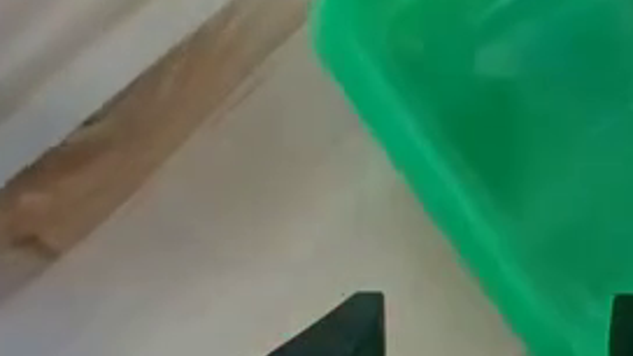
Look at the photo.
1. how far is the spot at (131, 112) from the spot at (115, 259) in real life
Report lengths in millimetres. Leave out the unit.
28
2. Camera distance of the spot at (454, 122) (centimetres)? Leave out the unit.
15.2
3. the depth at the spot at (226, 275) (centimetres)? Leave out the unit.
15.4
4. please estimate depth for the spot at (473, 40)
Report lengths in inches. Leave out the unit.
5.9
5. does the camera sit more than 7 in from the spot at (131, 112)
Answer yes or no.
No.
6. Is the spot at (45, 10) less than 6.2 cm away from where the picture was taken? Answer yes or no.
No.
